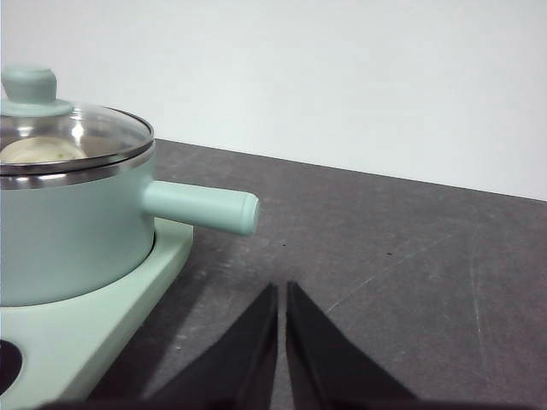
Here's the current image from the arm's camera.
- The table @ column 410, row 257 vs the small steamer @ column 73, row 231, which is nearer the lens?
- the small steamer
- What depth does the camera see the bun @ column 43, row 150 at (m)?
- 0.274 metres
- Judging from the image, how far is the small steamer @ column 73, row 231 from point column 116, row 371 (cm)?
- 10.8 centimetres
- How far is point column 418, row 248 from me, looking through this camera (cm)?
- 48.7 centimetres
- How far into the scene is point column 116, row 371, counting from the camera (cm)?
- 27.5 centimetres
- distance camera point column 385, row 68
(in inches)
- 25.6 inches
